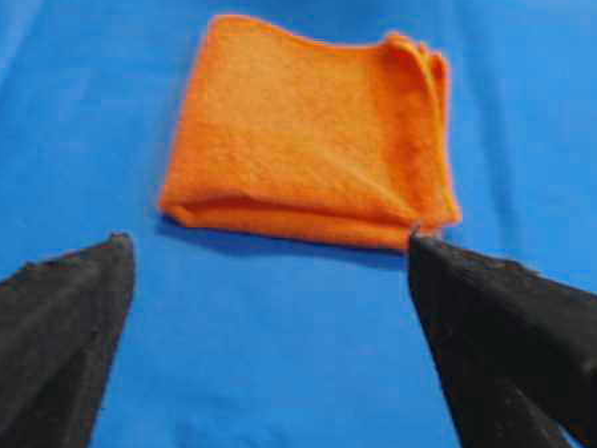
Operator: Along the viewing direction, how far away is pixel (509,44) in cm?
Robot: 54.8 cm
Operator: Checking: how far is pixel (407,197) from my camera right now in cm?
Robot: 42.2 cm
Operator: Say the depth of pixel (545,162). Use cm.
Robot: 47.3 cm
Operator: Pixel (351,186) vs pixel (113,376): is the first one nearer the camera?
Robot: No
